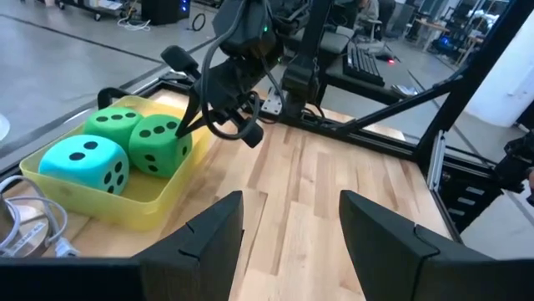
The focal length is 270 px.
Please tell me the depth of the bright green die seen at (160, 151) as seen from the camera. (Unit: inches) roughly 16.8 in
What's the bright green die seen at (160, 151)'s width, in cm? roughly 9.2 cm
